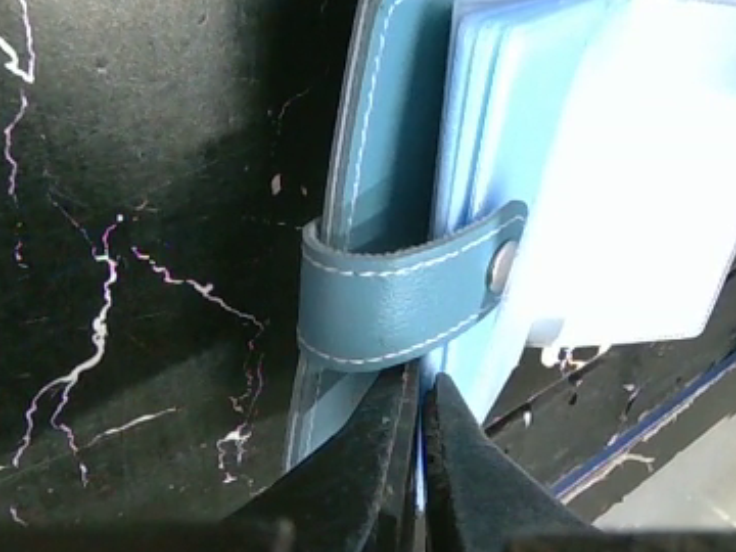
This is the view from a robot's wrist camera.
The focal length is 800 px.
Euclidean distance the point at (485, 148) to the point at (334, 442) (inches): 2
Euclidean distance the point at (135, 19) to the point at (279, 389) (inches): 3
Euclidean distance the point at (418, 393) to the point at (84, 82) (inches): 3
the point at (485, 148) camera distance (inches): 5
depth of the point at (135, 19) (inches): 4
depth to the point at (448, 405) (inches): 5
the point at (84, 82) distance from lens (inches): 4
